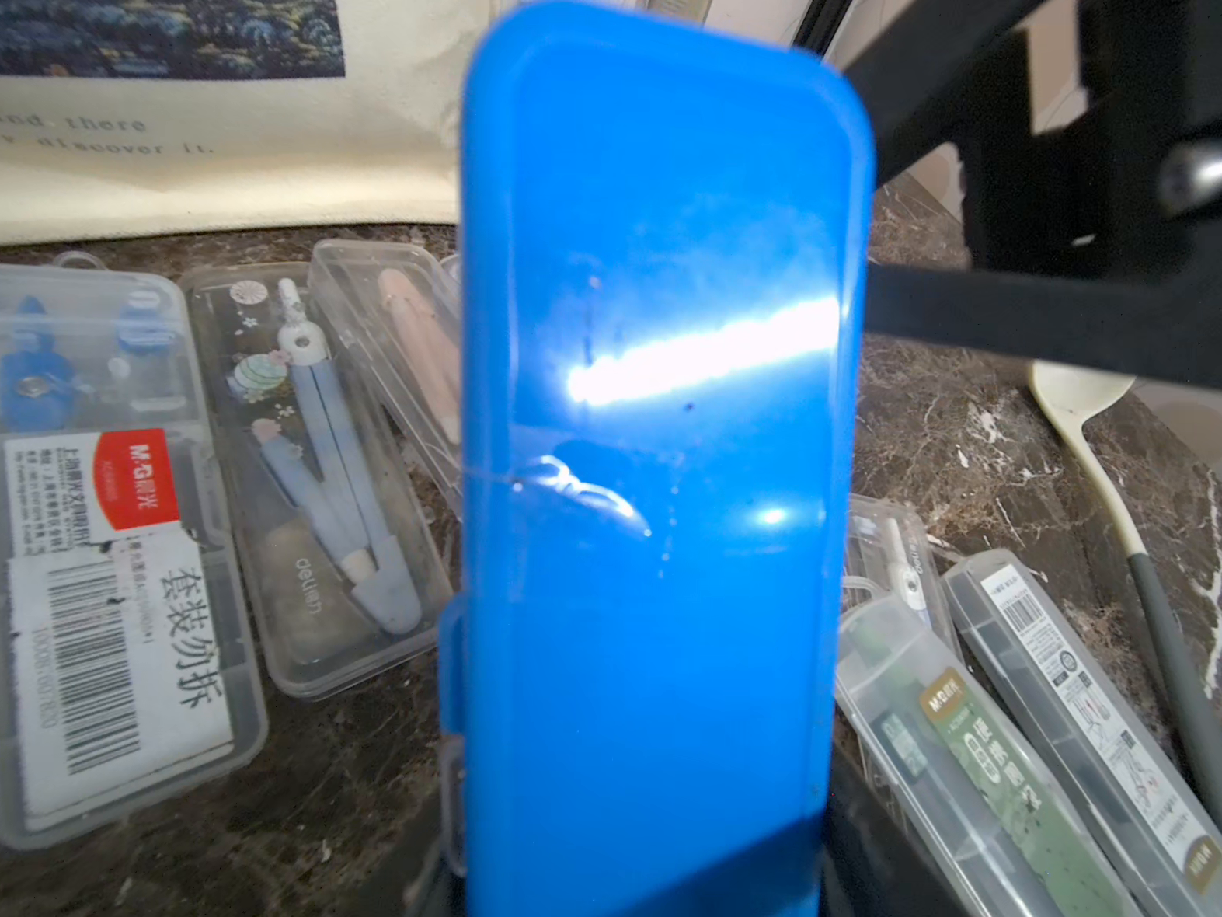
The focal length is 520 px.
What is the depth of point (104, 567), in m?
0.113
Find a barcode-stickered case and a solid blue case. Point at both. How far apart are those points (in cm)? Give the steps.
Barcode-stickered case: at (83, 299), depth ≈ 13.4 cm
Solid blue case: at (668, 153), depth ≈ 5.9 cm
Gap across the image ≈ 14.8 cm
Depth gap = 13.4 - 5.9 = 7.5 cm
Straight-line distance = √(gap across the image² + depth gap²) = √(14.8² + 7.5²) = 16.6 cm
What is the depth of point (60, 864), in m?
0.108
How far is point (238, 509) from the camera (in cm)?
13.9
